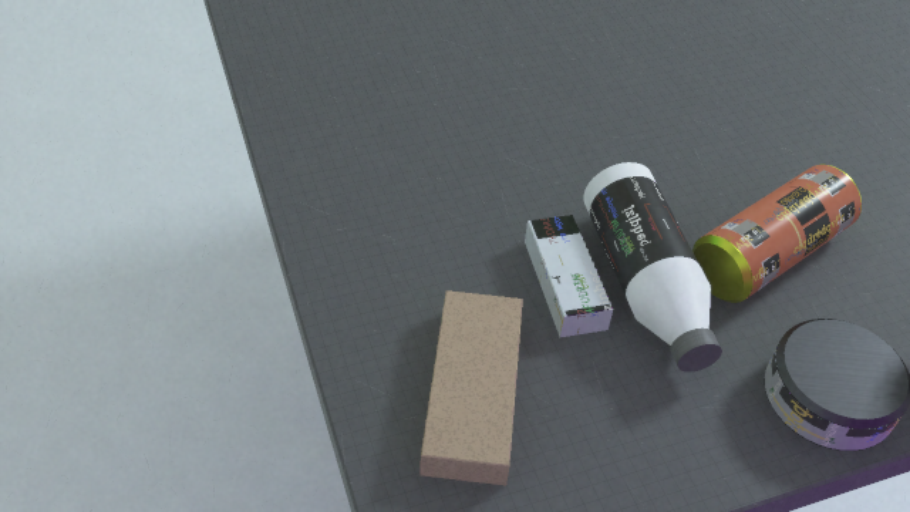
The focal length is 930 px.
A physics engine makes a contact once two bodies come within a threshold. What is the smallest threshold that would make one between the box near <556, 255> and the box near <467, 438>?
around 23mm
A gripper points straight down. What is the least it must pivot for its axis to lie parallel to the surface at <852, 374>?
around 90°
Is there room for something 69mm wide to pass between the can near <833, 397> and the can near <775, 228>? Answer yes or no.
no
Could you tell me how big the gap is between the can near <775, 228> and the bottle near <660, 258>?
around 5mm
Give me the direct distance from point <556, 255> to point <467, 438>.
around 164mm
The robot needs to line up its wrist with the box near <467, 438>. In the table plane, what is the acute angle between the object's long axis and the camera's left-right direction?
around 84°
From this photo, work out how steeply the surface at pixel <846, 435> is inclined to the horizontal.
around 90°
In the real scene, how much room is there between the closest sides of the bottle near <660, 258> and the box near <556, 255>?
around 13mm
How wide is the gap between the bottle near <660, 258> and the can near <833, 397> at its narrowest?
around 34mm
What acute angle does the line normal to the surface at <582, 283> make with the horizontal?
around 90°
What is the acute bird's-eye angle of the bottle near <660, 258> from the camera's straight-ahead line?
around 15°
